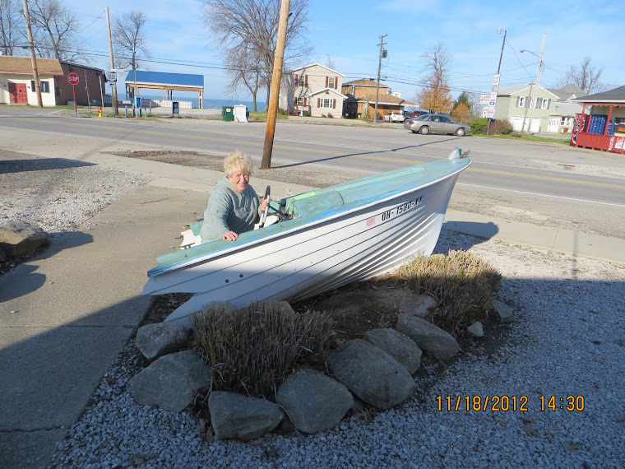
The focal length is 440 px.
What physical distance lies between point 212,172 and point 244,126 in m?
20.7

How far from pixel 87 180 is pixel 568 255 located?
923 cm

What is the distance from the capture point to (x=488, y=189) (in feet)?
37.9

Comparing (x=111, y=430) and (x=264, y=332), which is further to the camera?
(x=264, y=332)

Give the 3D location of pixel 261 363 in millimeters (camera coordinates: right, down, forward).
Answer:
(-332, 844, 2895)

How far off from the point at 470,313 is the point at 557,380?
0.89 m

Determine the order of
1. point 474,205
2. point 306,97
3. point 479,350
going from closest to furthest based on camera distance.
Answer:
point 479,350 → point 474,205 → point 306,97

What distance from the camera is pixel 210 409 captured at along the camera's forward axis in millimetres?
2629

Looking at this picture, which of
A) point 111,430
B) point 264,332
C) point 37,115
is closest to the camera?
point 111,430

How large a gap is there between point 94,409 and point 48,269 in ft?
8.51

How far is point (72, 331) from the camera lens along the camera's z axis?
3570 millimetres

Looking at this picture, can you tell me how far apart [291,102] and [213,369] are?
60.1m

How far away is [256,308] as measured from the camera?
334cm

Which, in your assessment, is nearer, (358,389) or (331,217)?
(358,389)

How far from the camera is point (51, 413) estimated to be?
2.65 metres

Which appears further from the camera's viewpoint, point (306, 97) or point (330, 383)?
point (306, 97)

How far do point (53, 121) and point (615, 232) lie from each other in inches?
1063

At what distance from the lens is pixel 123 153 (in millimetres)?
14023

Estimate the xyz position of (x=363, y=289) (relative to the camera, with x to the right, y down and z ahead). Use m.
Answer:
(0.55, 0.59, 4.75)

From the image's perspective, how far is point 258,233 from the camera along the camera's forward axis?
3.45m

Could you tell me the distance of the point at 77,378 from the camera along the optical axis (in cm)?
298

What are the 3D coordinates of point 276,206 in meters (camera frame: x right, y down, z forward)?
(-0.40, -0.31, 4.89)

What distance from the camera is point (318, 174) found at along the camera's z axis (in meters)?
12.1
